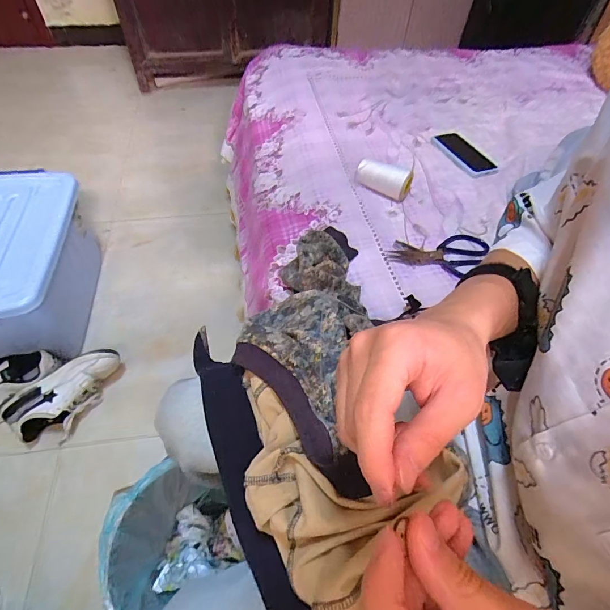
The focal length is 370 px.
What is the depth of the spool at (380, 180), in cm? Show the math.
Edge pixels: (355, 172), (410, 187)
Actual span parallel to the image plane ≈ 12.0 cm
Apparent span = √((410 − 355)² + (187 − 172)²) = 57 px
Distance from the camera = focal length × actual span / apparent span = 370 × 12.0 / 57 = 77.9 cm
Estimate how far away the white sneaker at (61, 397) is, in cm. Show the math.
Edge pixels: (11, 430), (120, 358)
Actual span parallel to the image plane ≈ 32.2 cm
Apparent span = √((120 − 11)² + (430 − 358)²) = 131 px
Distance from the camera = focal length × actual span / apparent span = 370 × 32.2 / 131 = 90.9 cm
